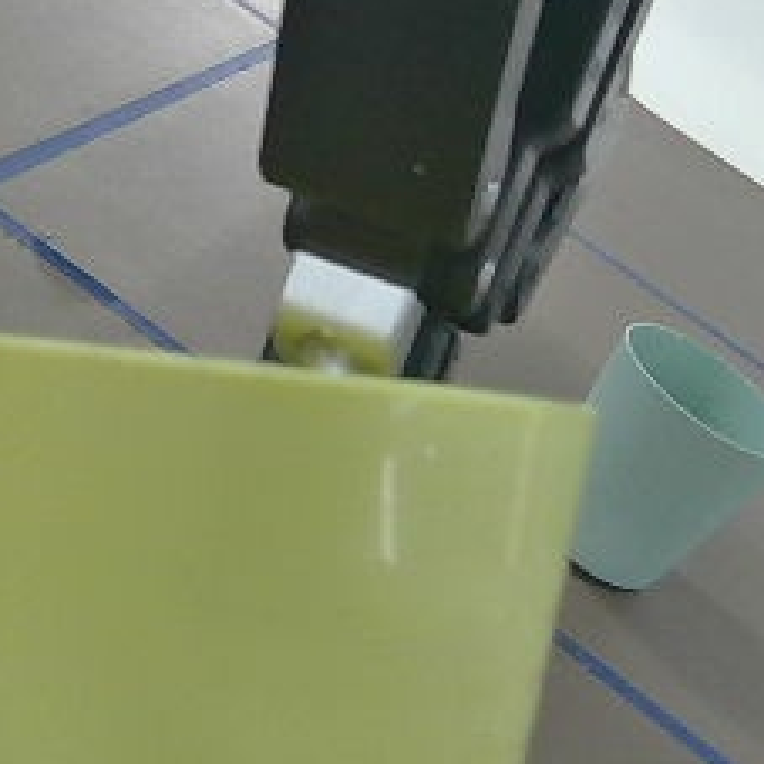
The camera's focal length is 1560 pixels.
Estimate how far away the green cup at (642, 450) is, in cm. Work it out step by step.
Real span ≈ 6.8 cm
Endpoints: (589, 397), (718, 526)
Apparent span = √((718 − 589)² + (526 − 397)²) = 182 px
Distance from the camera = focal length × real span ÷ apparent span = 1560 × 6.8 ÷ 182 = 58.3 cm
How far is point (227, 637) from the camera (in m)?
0.149
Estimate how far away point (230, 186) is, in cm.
74.6
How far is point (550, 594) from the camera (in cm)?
17.3
